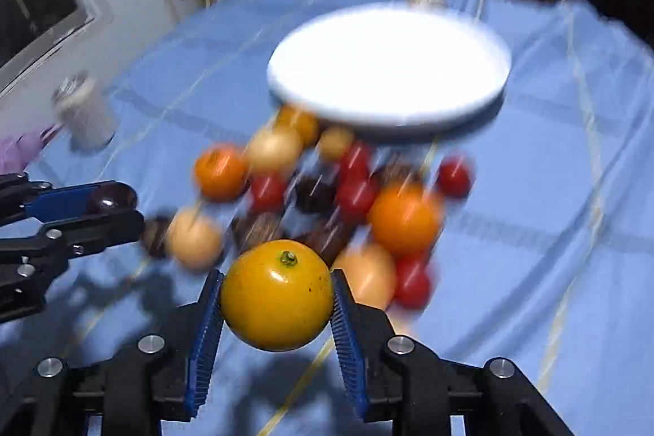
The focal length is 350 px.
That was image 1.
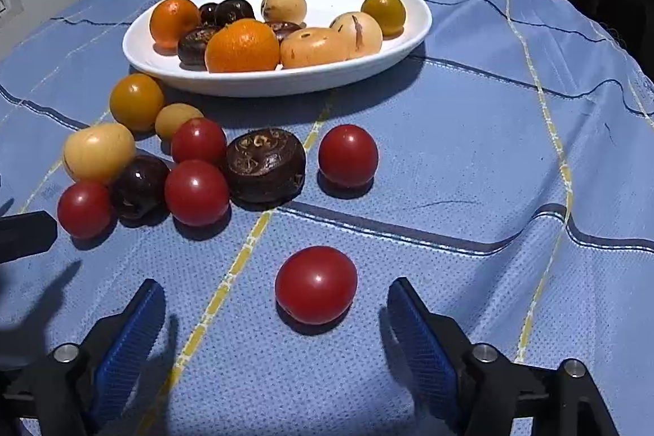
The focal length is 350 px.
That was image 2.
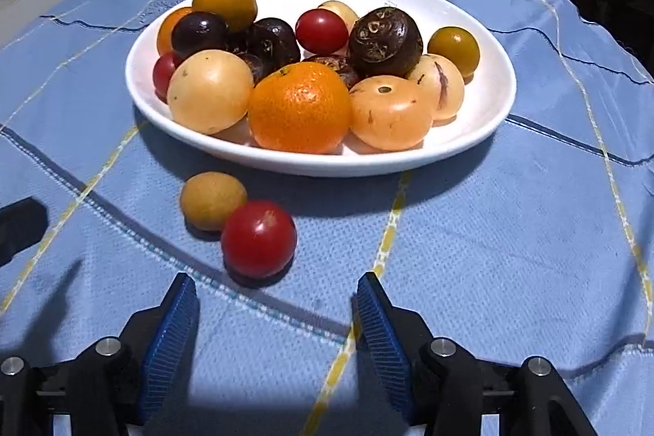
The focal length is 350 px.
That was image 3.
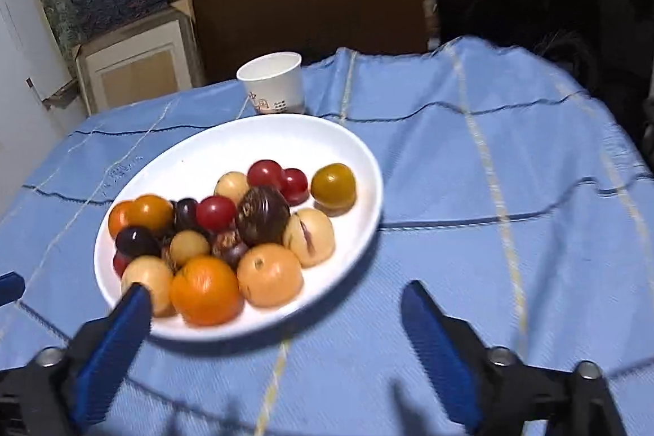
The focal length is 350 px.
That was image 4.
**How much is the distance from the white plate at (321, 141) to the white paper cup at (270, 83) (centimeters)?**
8.0

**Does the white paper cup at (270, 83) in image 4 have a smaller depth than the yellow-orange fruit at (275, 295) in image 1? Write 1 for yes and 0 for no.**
0

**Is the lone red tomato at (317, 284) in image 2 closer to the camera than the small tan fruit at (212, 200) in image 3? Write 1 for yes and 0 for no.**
1

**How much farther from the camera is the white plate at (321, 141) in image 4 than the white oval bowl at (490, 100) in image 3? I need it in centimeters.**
16.2

